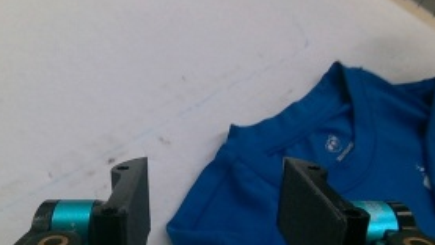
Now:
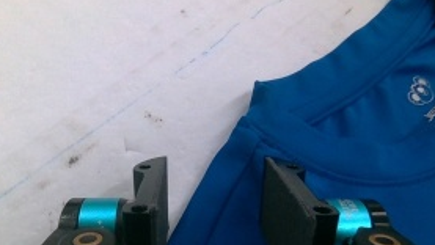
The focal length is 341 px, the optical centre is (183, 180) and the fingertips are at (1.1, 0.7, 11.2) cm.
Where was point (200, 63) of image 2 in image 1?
[194, 111]
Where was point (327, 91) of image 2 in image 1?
[275, 137]
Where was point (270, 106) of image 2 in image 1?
[241, 139]
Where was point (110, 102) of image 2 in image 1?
[135, 128]
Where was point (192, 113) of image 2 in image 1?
[189, 141]
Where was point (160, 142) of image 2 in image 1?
[169, 155]
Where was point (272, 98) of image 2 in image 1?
[242, 134]
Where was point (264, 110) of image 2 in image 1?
[238, 141]
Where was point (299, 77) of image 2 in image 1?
[258, 126]
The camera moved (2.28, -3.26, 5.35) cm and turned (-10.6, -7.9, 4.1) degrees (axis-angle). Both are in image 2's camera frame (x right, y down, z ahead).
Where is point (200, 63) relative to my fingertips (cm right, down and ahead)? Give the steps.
Match in image 1: (194, 111)
Lens distortion: small
Corrected for the turn = (194, 111) rotated by (10.6, 7.9, -4.1) degrees = (236, 38)
Disparity in x = 236 − 200 = 36 px
Pixels from centre = 236 − 183 = 53 px
Depth = (focal length × move right − pixels from centre × move ahead) ÷ disparity = (341 × 2.28 − 53 × 5.35) ÷ 36 = (777.48 − 283.55) ÷ 36 = 493.93 ÷ 36 = 13.7 cm
Right of the camera = (x − centre x) × depth ÷ focal length = (200 − 183) × 13.7 ÷ 341 = 0.7 cm
Down from the camera = (y − centre y) × depth ÷ focal length = (63 − 180) × 13.7 ÷ 341 = -4.7 cm
Offset = (right, down, depth) − fingertips = (0.7, -4.7, 13.7) − (1.1, 0.7, 11.2) = (-0.4, -5.4, 2.5) cm
Between the fingers? no
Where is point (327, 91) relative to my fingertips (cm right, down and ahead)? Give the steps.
Match in image 1: (275, 137)
Lens distortion: small
Corrected for the turn = (275, 137) rotated by (10.6, 7.9, -4.1) degrees = (327, 58)
Disparity in y = 58 − 91 = -33 px
Pixels from centre = 58 − 180 = -122 px
Depth = (focal length × move down − pixels from centre × move ahead) ÷ disparity = (341 × (-3.26) − (-122) × 5.35) ÷ (-33) = (-1111.66 − (-652.7)) ÷ (-33) = -458.96 ÷ (-33) = 13.9 cm
Right of the camera = (x − centre x) × depth ÷ focal length = (327 − 183) × 13.9 ÷ 341 = 5.9 cm
Down from the camera = (y − centre y) × depth ÷ focal length = (91 − 180) × 13.9 ÷ 341 = -3.6 cm
Offset = (right, down, depth) − fingertips = (5.9, -3.6, 13.9) − (1.1, 0.7, 11.2) = (4.8, -4.3, 2.7) cm
Between the fingers? no
